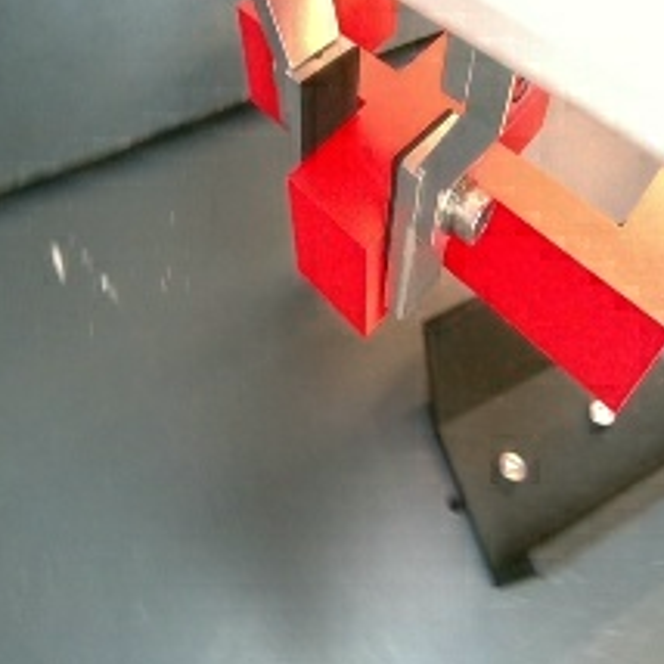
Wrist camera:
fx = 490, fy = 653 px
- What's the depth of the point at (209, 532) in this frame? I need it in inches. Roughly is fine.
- About 8 in from the camera.
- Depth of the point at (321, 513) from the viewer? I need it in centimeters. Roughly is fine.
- Around 22 cm.
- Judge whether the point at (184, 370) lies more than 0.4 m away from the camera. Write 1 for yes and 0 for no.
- 0
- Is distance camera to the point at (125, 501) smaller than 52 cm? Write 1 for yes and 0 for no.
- 1
